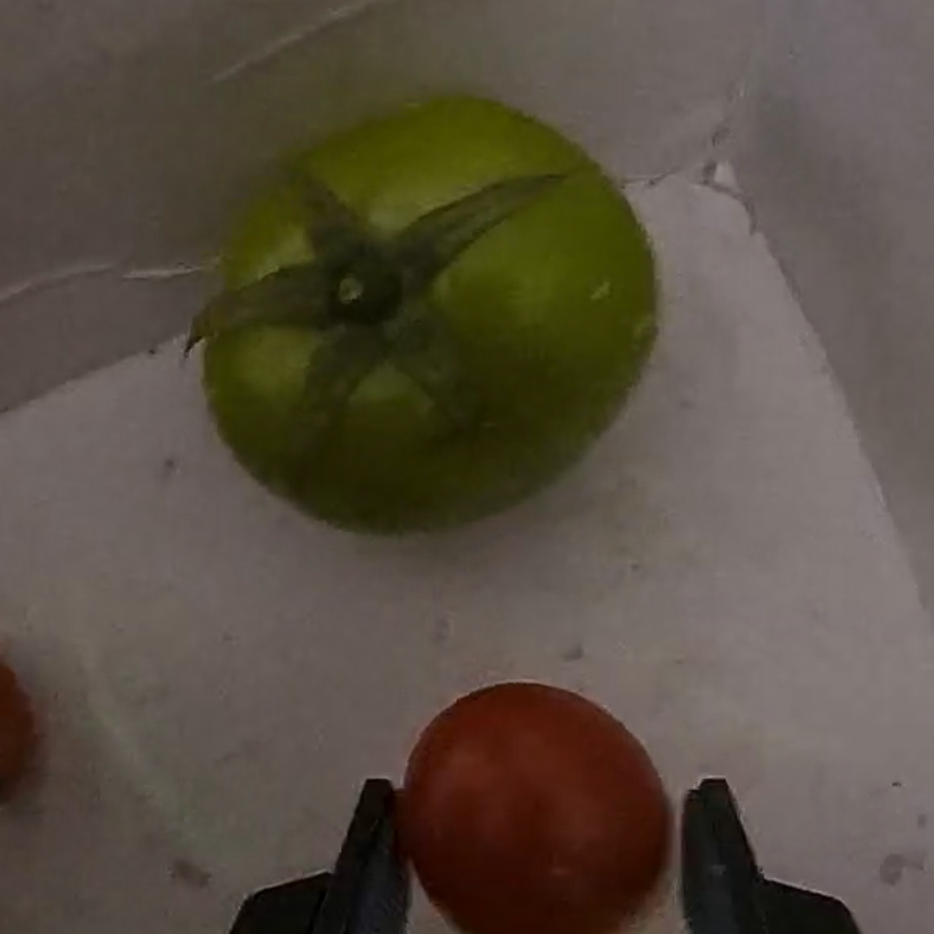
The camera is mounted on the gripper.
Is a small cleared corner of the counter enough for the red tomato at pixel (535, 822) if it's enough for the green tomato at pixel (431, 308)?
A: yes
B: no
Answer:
A
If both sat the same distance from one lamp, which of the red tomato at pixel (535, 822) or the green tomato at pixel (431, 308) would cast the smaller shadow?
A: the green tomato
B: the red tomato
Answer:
B
